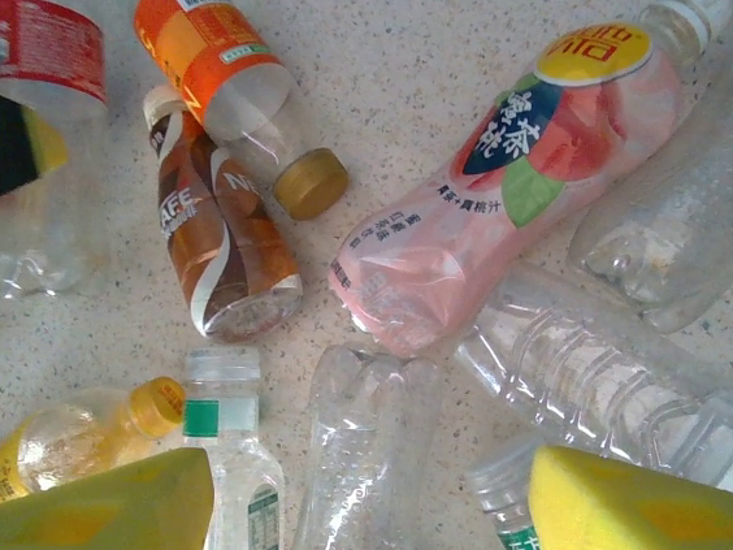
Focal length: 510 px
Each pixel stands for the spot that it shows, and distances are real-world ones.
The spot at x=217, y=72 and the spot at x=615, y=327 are 228 millimeters apart.
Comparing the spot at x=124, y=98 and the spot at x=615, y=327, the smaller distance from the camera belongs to the spot at x=615, y=327.
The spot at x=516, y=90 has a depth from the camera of 221 millimeters.
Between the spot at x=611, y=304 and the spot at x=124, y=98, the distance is 339 millimeters.
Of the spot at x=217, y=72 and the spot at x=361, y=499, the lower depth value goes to the spot at x=361, y=499.
